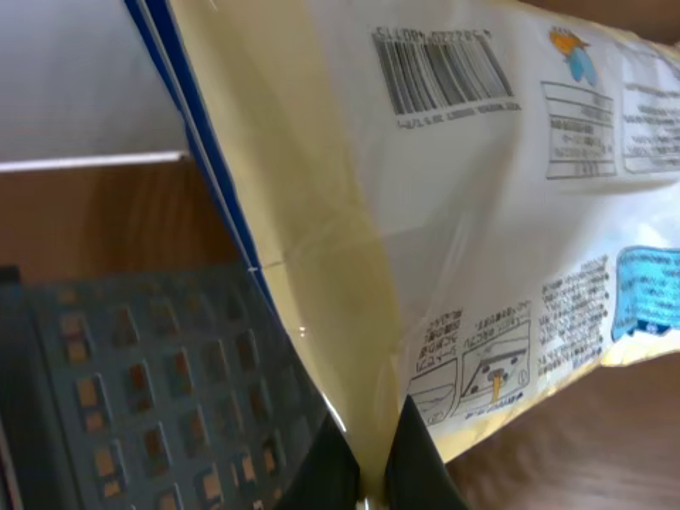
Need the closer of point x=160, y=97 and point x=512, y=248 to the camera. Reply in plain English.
Point x=512, y=248 is closer.
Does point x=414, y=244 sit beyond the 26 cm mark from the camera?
No
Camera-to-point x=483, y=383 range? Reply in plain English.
Roughly 12.3 cm.
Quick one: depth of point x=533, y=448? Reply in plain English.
Somewhere near 31.2 cm.
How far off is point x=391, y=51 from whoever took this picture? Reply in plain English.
Roughly 10.0 cm.
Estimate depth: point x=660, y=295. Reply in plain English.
Point x=660, y=295 sits about 16.8 cm away.
